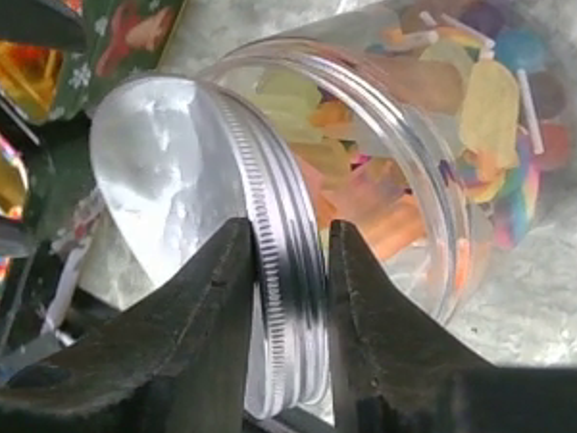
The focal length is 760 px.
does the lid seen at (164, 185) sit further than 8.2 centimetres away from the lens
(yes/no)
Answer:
yes
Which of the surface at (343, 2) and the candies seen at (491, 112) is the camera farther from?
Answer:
My answer is the surface at (343, 2).
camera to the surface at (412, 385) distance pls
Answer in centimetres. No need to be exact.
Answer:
7 centimetres, roughly.
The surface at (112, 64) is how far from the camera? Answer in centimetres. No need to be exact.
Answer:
Somewhere near 29 centimetres.
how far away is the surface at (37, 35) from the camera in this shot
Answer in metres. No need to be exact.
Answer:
The surface at (37, 35) sits about 0.20 metres away.
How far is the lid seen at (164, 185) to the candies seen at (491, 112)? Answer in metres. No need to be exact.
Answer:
approx 0.08 metres
